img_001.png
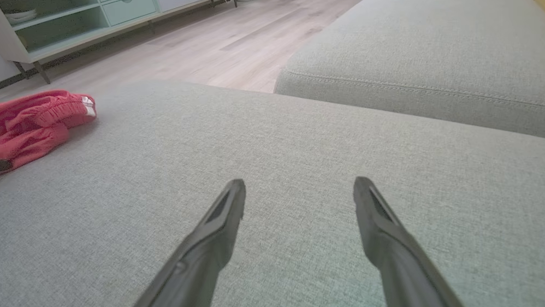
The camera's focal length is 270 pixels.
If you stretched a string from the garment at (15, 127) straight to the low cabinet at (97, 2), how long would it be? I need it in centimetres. 204.6
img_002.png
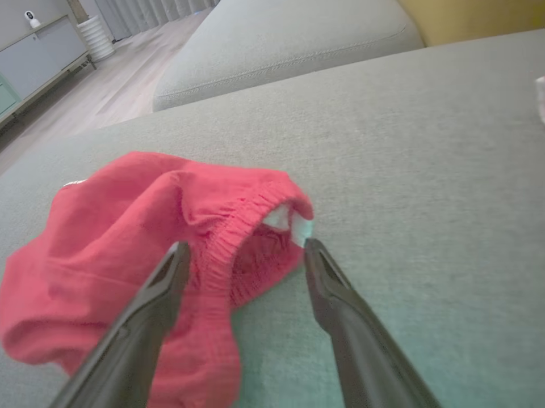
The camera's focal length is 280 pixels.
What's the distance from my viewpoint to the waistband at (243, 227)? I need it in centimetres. 13.4
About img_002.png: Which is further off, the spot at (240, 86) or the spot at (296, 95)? spot at (240, 86)
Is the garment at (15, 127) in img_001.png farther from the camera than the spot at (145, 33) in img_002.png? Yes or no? No
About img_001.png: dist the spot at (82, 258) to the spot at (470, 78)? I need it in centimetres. 51.8
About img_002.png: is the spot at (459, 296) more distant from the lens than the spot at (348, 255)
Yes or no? No
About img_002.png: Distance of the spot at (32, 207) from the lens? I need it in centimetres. 30.6
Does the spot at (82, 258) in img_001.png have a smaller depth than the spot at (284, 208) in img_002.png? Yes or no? No
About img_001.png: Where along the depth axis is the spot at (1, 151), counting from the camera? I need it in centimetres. 29.8
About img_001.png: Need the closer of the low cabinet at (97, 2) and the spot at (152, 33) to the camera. low cabinet at (97, 2)
